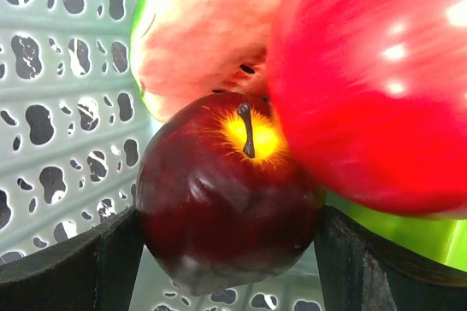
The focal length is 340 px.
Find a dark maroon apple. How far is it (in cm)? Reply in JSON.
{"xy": [228, 208], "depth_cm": 10.4}
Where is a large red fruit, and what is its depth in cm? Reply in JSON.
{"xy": [394, 61], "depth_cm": 7.1}
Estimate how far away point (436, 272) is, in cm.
7.3
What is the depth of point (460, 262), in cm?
11.9
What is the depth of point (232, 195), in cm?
10.4
